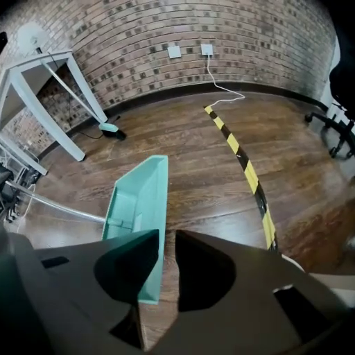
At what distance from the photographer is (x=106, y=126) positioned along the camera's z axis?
0.511 metres

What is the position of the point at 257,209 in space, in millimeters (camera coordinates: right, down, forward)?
(237, 94, 266)

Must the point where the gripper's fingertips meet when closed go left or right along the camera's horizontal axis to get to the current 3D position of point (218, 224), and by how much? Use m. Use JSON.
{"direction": "right", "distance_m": 0.128}

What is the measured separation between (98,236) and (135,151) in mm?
389

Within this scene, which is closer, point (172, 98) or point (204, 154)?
point (204, 154)

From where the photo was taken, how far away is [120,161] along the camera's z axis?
0.448 m

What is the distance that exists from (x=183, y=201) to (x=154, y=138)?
348 mm

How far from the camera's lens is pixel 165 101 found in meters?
0.752

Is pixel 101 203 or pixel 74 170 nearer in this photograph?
pixel 101 203

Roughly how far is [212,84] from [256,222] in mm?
1000

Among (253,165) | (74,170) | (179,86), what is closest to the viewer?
(253,165)

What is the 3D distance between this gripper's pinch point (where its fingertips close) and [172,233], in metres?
0.195

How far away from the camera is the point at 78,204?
0.359 m

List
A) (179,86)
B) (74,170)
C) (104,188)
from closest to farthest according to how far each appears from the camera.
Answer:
(104,188) < (74,170) < (179,86)

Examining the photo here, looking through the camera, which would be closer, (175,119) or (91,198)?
(91,198)

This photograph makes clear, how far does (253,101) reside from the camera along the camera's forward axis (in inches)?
23.77

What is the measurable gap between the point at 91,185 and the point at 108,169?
0.376 ft

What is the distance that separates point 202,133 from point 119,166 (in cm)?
41.1

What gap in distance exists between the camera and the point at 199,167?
0.368 m

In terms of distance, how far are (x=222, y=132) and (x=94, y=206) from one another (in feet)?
2.117

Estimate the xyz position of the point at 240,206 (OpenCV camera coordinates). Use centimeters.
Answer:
(18.4, 8.5, 28.0)

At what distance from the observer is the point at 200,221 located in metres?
0.277

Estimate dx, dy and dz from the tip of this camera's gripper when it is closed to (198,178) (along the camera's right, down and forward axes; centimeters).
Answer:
(8.6, -4.9, 24.1)

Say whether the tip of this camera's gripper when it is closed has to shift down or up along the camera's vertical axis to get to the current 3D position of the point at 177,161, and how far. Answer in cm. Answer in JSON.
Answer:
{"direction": "up", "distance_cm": 11.5}

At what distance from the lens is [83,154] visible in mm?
523

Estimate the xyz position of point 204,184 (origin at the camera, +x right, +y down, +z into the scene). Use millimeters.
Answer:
(86, 21, 333)

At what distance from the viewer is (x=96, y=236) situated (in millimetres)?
275
